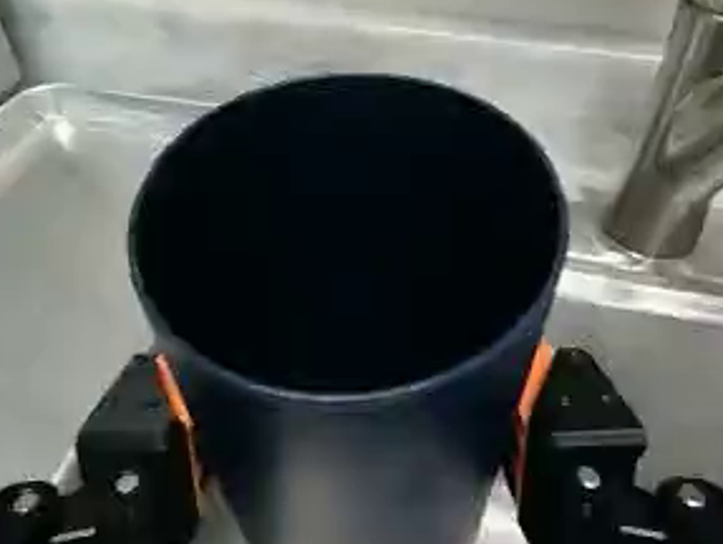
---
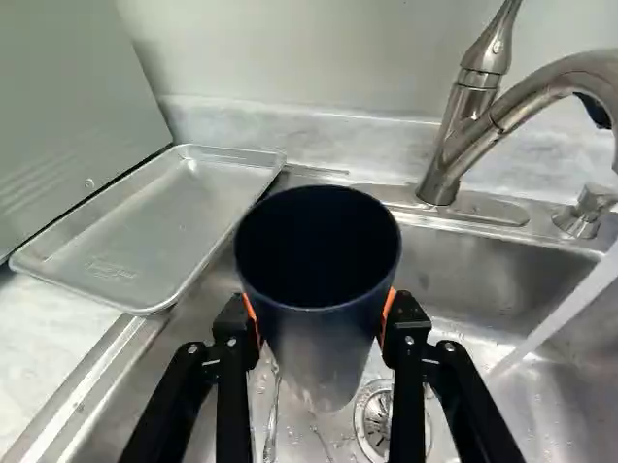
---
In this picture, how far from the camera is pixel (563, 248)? The camera's distance to pixel (563, 248) comes out to 27.7 centimetres.
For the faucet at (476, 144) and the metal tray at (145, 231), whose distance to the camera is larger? Out of the faucet at (476, 144) and the metal tray at (145, 231), the one further from the camera is the metal tray.
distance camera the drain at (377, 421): Seen from the camera, the drain at (377, 421) lies at a depth of 32.7 centimetres.
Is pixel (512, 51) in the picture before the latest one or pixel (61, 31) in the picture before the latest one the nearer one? In the comparison between pixel (512, 51) in the picture before the latest one and pixel (61, 31) in the picture before the latest one, the closer to the camera is pixel (512, 51) in the picture before the latest one.
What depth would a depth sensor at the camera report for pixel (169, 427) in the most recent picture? Pixel (169, 427) in the most recent picture sits 8.6 centimetres from the camera.
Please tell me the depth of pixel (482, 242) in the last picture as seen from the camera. The range from the camera to pixel (482, 242) in the last picture is 30.4 centimetres.
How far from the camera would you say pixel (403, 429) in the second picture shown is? Pixel (403, 429) in the second picture shown lies at roughly 7.9 centimetres from the camera.
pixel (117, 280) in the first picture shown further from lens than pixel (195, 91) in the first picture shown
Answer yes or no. No
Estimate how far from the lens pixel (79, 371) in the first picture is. From where the picture was taken, pixel (79, 371) in the first picture is about 31.1 centimetres away.
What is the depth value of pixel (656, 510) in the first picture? Looking through the camera, pixel (656, 510) in the first picture is about 12.5 centimetres away.
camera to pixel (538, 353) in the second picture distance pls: The camera sees pixel (538, 353) in the second picture at a depth of 34.1 centimetres.
